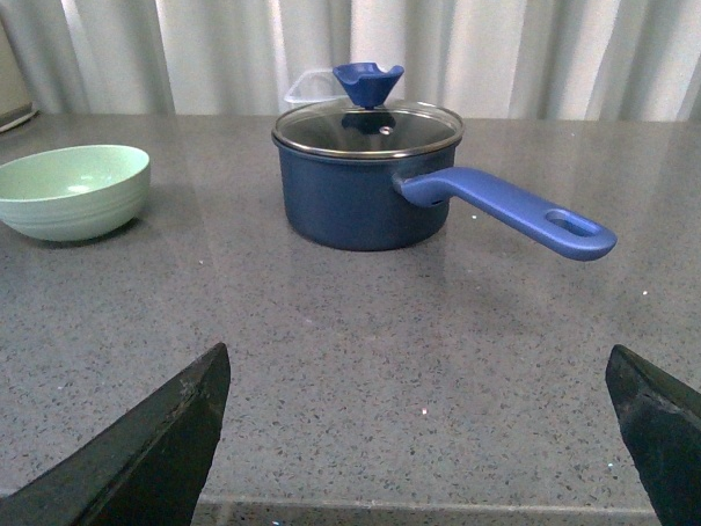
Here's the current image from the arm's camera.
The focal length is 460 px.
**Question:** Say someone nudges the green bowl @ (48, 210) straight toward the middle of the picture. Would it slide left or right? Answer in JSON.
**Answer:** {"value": "right"}

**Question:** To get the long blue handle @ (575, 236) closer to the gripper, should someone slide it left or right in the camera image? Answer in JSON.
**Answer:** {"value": "left"}

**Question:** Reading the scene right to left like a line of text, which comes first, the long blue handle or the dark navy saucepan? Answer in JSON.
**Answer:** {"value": "the long blue handle"}

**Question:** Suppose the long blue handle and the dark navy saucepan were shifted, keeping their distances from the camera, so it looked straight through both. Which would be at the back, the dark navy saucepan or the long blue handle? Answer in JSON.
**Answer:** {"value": "the dark navy saucepan"}

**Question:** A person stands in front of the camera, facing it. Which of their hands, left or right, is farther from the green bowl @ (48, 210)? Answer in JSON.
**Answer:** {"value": "left"}

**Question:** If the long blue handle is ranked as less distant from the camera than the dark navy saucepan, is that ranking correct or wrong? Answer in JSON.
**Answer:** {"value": "correct"}

